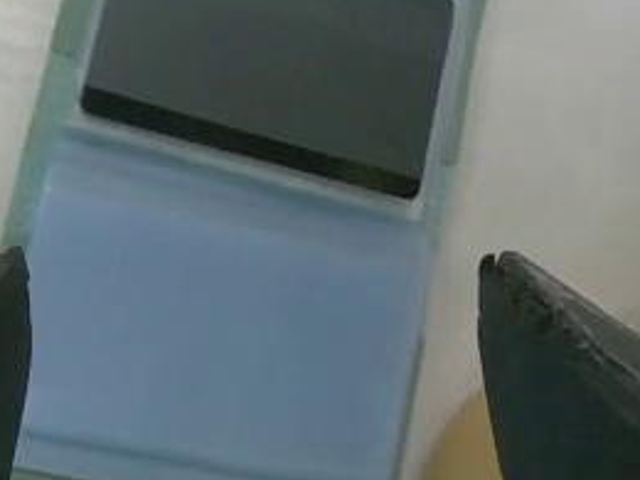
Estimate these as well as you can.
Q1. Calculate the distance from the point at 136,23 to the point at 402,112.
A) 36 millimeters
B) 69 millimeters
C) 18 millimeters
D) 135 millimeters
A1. B)

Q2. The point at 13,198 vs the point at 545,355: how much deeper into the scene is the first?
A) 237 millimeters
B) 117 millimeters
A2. B)

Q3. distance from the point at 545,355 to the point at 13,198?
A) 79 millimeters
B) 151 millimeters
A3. B)

